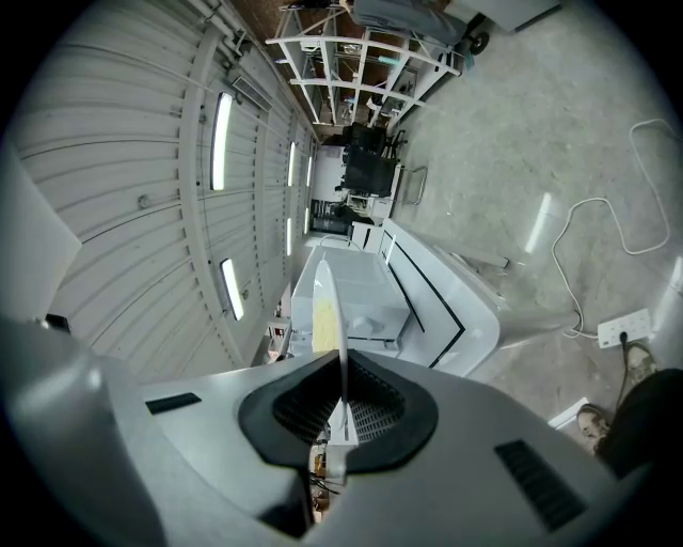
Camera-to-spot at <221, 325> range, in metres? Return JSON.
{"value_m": 2.30}
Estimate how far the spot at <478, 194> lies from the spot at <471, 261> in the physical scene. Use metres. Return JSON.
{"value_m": 0.50}
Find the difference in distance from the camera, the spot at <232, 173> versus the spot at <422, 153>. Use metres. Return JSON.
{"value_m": 0.37}
